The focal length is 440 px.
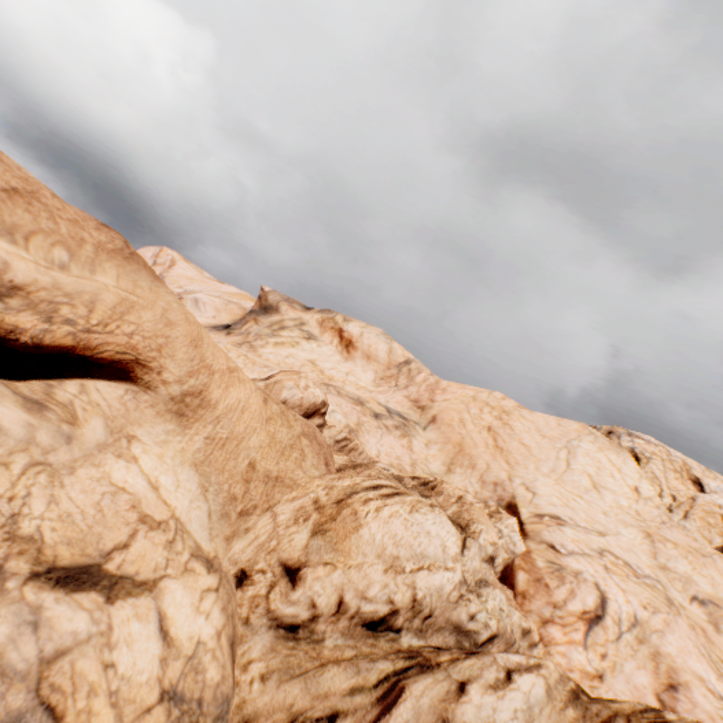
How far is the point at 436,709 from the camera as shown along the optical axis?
6243 mm

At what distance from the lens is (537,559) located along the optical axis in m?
15.8

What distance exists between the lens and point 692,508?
206ft

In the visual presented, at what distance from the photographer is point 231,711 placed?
7.47m

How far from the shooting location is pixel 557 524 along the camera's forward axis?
17.5 m

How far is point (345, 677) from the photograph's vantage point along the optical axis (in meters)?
7.53

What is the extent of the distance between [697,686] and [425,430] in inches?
633

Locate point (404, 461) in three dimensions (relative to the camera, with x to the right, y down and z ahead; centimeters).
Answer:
(216, 518, 2200)

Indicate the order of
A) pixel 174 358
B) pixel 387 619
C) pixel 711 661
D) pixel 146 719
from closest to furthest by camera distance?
pixel 146 719 < pixel 387 619 < pixel 174 358 < pixel 711 661

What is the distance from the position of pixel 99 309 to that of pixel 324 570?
6766 mm

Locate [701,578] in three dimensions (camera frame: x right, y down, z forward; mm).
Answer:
(12921, 8286, 16141)

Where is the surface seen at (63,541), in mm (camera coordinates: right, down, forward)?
(-4514, 2748, 6469)

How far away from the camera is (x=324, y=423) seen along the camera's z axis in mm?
16725

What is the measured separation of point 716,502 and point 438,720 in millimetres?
77924

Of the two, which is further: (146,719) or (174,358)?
(174,358)

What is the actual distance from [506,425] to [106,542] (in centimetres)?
2169

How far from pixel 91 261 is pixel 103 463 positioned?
3.88 m

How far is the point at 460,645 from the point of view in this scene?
872 cm

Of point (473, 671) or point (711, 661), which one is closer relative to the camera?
point (473, 671)

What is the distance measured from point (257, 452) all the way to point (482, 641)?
6545mm

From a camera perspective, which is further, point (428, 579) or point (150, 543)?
point (428, 579)

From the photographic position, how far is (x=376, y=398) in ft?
90.8

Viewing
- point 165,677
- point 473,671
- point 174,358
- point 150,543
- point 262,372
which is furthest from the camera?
point 262,372
